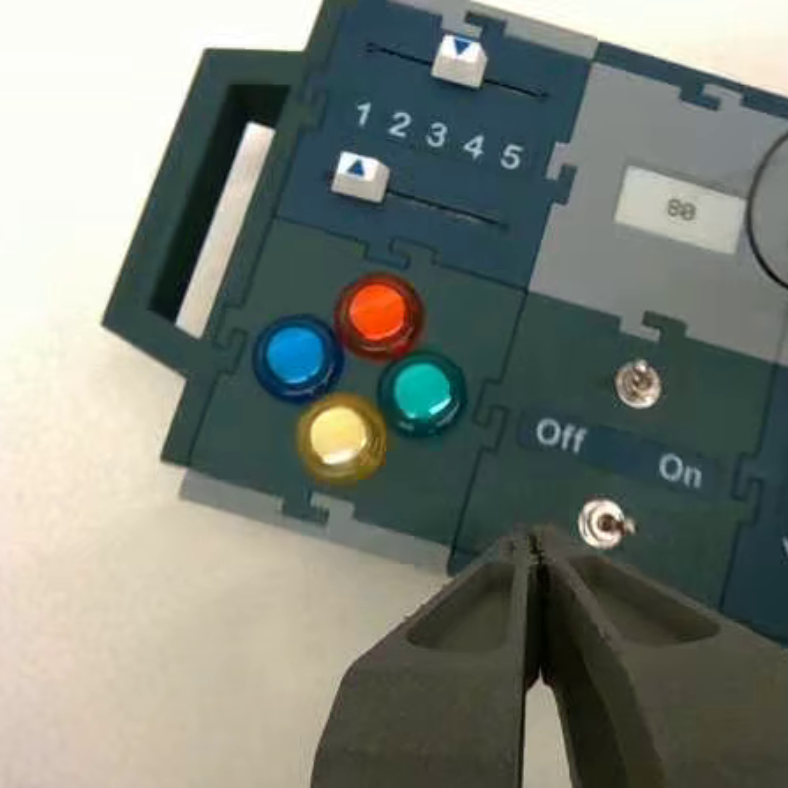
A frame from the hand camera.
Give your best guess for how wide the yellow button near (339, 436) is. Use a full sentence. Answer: To grasp the yellow button near (339, 436), the gripper must open about 32 mm.
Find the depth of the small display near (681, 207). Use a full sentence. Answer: The depth at the small display near (681, 207) is 299 mm.
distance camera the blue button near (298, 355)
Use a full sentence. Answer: The z-distance from the camera to the blue button near (298, 355) is 273 mm.
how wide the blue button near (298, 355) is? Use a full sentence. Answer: The physical width of the blue button near (298, 355) comes out to 31 mm.
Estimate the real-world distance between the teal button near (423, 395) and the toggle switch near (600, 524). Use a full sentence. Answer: A string stretched from the teal button near (423, 395) to the toggle switch near (600, 524) would measure 79 mm.
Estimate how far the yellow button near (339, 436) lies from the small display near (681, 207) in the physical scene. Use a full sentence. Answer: The estimated distance from the yellow button near (339, 436) to the small display near (681, 207) is 159 mm.
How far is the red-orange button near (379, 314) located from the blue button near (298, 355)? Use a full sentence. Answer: The red-orange button near (379, 314) and the blue button near (298, 355) sit about 32 mm from each other.
